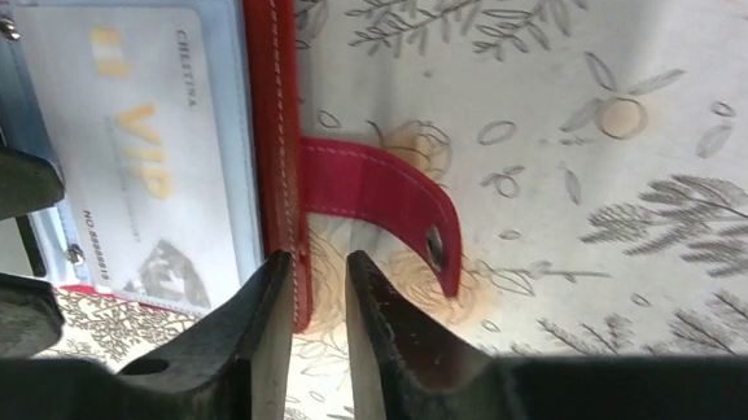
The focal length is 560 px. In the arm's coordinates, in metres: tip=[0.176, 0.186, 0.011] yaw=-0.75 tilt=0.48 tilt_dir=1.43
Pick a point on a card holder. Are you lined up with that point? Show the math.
Card holder: at (39, 3)
Spot straight below the gripper: (326, 248)
Gap right in the picture ≈ -0.068 m
Gap up in the picture ≈ 0.065 m
Picture right, in the arm's axes = (cos(yaw), sin(yaw)) = (cos(-0.75), sin(-0.75)) = (0.732, -0.682)
Picture up, in the arm's axes = (-sin(yaw), cos(yaw)) = (0.682, 0.732)
Move = gap right × picture right + gap up × picture up = -0.068 × (0.732, -0.682) + 0.065 × (0.682, 0.732) = (-0.005, 0.094) m
New position = tip + move = (0.176, 0.186) + (-0.005, 0.094) = (0.171, 0.280) m
Length of the move = √((-0.005)² + 0.094²) = 0.094 m
Lined up (within 0.02 m)? 0.094 ≥ 0.02, so no
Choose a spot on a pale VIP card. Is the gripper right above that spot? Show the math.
Pale VIP card: at (116, 58)
Spot straight below the gripper: (326, 248)
Gap right in the picture ≈ -0.049 m
Gap up in the picture ≈ 0.053 m
Picture right, in the arm's axes = (cos(yaw), sin(yaw)) = (cos(-0.75), sin(-0.75)) = (0.732, -0.682)
Picture up, in the arm's axes = (-sin(yaw), cos(yaw)) = (0.682, 0.732)
Move = gap right × picture right + gap up × picture up = -0.049 × (0.732, -0.682) + 0.053 × (0.682, 0.732) = (0.000, 0.072) m
New position = tip + move = (0.176, 0.186) + (0.000, 0.072) = (0.176, 0.258) m
Length of the move = √(0.000² + 0.072²) = 0.072 m
Lined up (within 0.02 m)? 0.072 ≥ 0.02, so no
